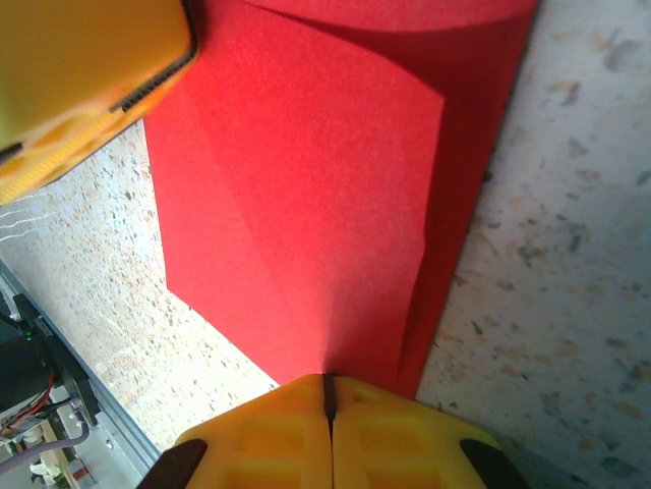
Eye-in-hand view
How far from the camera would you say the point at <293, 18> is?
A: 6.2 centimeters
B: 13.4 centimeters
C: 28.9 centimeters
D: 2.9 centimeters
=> A
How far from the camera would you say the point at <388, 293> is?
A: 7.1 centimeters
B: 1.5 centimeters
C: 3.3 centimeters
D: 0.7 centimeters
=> A
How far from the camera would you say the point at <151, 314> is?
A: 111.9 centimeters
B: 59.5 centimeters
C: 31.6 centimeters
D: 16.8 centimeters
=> D
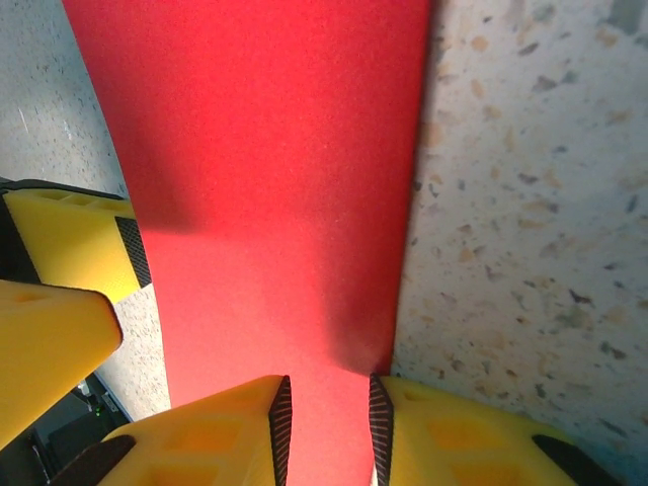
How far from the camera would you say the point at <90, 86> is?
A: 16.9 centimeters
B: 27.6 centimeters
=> A
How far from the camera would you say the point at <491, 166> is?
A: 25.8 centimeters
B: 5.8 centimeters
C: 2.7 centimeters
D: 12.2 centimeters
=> B
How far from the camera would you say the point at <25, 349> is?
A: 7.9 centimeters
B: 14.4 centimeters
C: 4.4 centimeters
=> A
